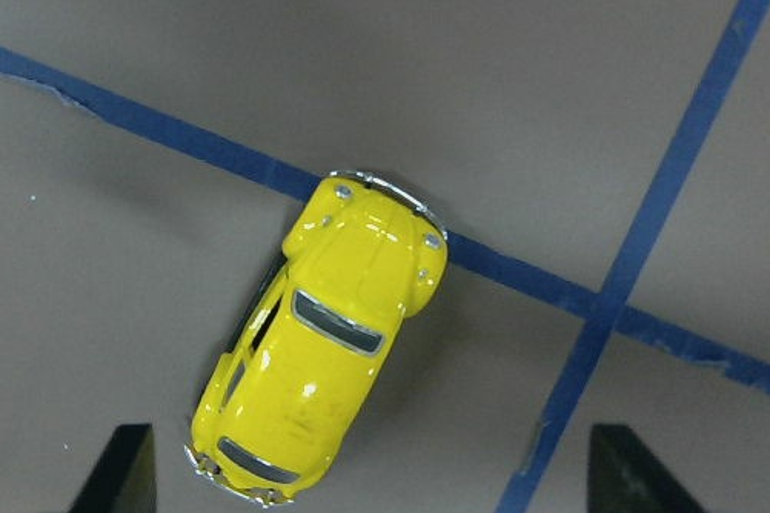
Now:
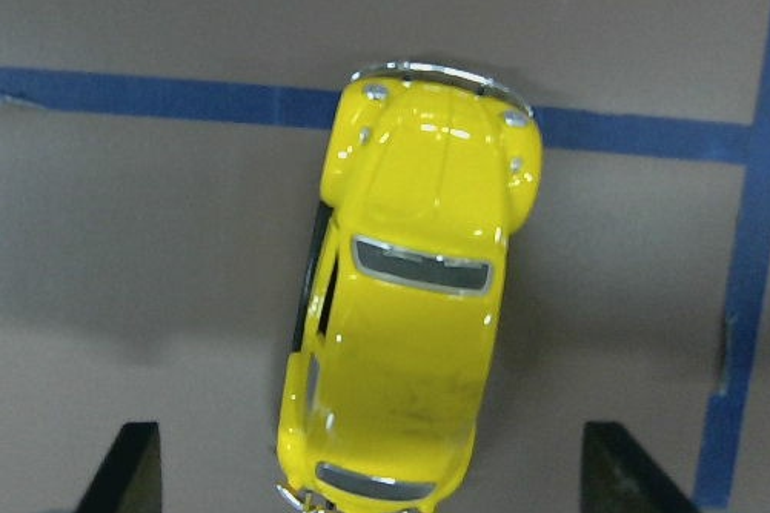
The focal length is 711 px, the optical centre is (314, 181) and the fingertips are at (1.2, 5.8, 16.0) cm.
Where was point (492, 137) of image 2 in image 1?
[413, 247]
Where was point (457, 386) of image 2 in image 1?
[335, 412]
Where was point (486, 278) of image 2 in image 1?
[377, 345]
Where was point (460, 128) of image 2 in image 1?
[393, 234]
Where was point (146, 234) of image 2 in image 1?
[144, 232]
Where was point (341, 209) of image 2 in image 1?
[294, 265]
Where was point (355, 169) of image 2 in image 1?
[313, 240]
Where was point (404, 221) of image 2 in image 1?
[334, 289]
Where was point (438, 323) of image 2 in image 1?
[335, 366]
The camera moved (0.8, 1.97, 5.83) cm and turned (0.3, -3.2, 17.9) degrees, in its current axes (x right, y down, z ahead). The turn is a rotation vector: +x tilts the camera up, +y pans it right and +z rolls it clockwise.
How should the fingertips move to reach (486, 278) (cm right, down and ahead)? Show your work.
In image 1: (377, 345)
Lens distortion: small
With the camera's turn undone = (377, 345) rotated by (-0.3, 3.2, -17.9) degrees = (465, 317)
Shift in y = 317 − 278 = 39 px
Pixels from centre = 317 − 181 = 136 px
Depth = (focal length × move down − pixels from centre × move ahead) ÷ shift = (711 × 1.97 − 136 × 5.83) ÷ 39 = (1400.67 − 792.88) ÷ 39 = 607.79 ÷ 39 = 15.6 cm
Right of the camera = (x − centre x) × depth ÷ focal length = (486 − 314) × 15.6 ÷ 711 = 3.8 cm
Down from the camera = (y − centre y) × depth ÷ focal length = (278 − 181) × 15.6 ÷ 711 = 2.1 cm
Offset = (right, down, depth) − fingertips = (3.8, 2.1, 15.6) − (1.2, 5.8, 16.0) = (2.6, -3.7, -0.4) cm
Between the fingers? no
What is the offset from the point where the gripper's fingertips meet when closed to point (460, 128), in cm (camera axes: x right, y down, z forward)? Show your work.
In image 1: (393, 234)
Lens distortion: small
With the camera's turn undone = (393, 234) rotated by (-0.3, 3.2, -17.9) degrees = (446, 205)
Shift in y = 205 − 128 = 77 px
Pixels from centre = 205 − 181 = 24 px
Depth = (focal length × move down − pixels from centre × move ahead) ÷ shift = (711 × 1.97 − 24 × 5.83) ÷ 77 = (1400.67 − 139.92) ÷ 77 = 1260.75 ÷ 77 = 16.4 cm
Right of the camera = (x − centre x) × depth ÷ focal length = (460 − 314) × 16.4 ÷ 711 = 3.4 cm
Down from the camera = (y − centre y) × depth ÷ focal length = (128 − 181) × 16.4 ÷ 711 = -1.2 cm
Offset = (right, down, depth) − fingertips = (3.4, -1.2, 16.4) − (1.2, 5.8, 16.0) = (2.2, -7.0, 0.4) cm
Between the fingers? no
